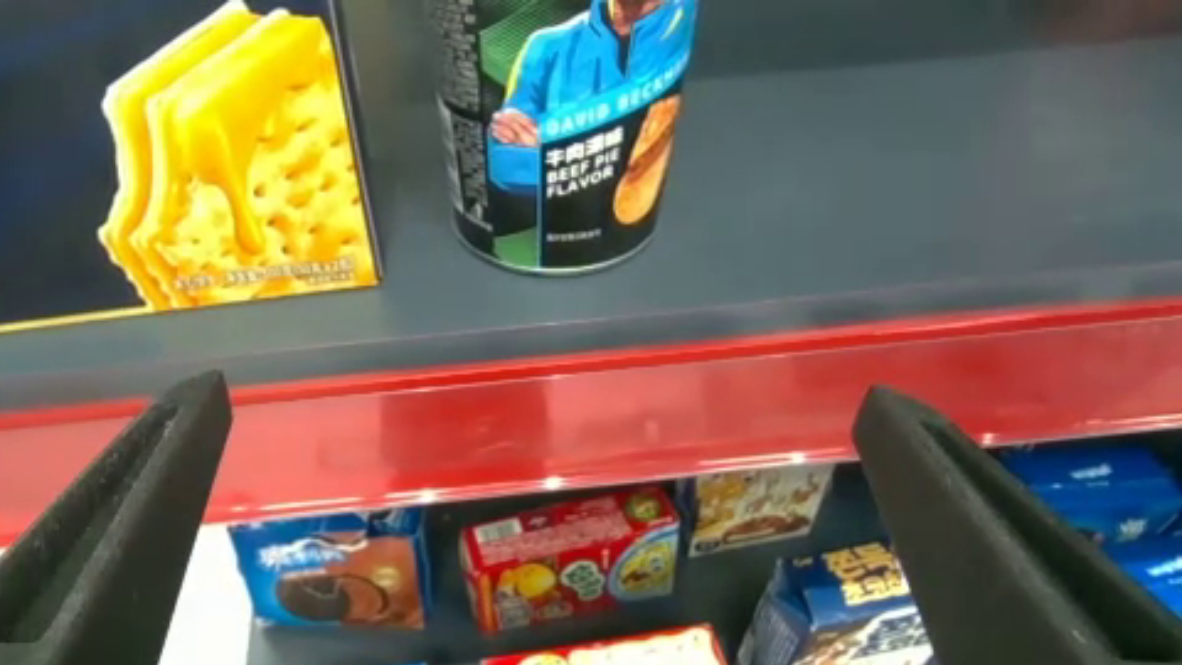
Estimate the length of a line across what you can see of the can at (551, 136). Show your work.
Physical size ≈ 6.9 cm
Edges: (444, 136), (671, 136)
Apparent size = 671 - 444 = 227 px
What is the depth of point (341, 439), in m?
0.255
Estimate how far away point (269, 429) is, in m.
0.252
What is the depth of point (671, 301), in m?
0.256
